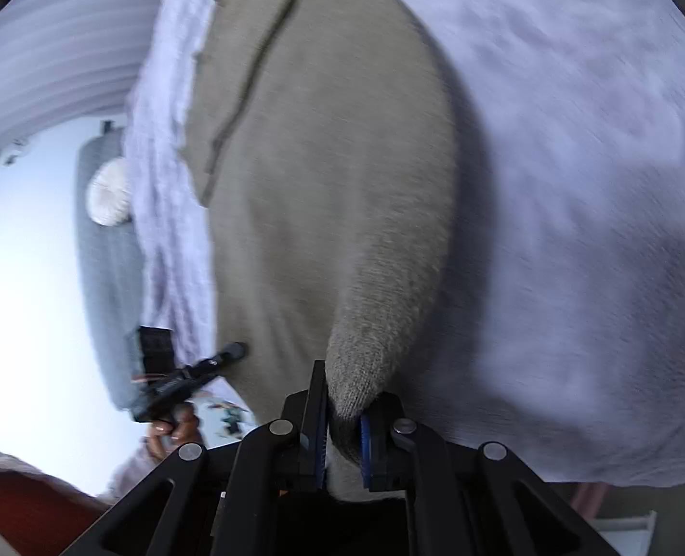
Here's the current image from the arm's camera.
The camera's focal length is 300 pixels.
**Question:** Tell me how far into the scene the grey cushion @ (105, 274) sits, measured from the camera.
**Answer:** Around 104.5 centimeters.

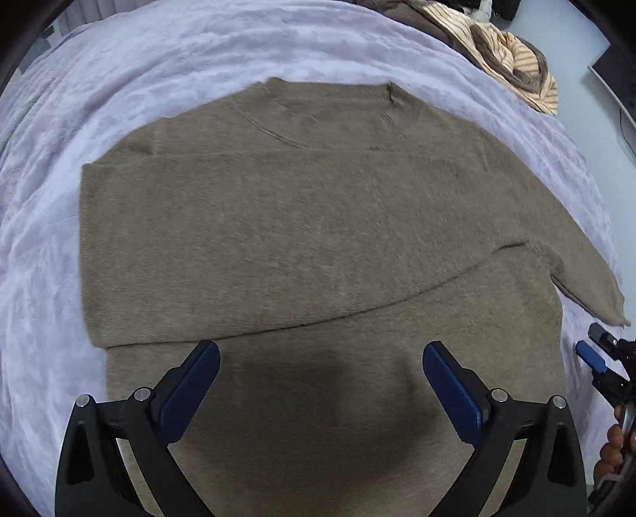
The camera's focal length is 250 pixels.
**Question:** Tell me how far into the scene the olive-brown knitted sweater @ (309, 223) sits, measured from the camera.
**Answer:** Around 15.4 centimeters.

